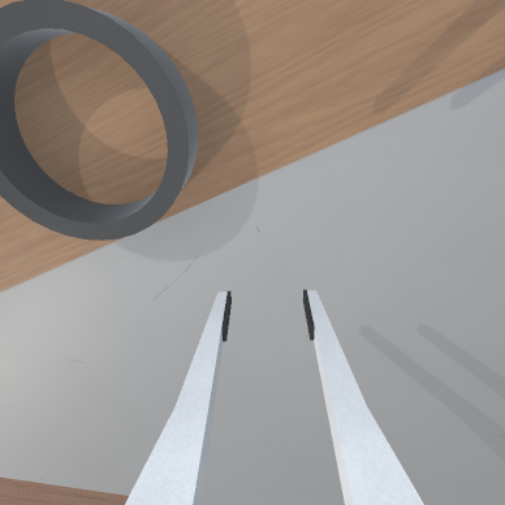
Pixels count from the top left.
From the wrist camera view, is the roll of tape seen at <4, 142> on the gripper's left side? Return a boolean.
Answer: True
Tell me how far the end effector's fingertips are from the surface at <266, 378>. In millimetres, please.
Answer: My estimate: 129 millimetres.
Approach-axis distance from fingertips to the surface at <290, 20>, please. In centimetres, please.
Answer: About 5.8 centimetres, forward only.
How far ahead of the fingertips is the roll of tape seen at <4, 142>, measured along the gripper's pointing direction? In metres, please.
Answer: I'd say 0.046 metres.
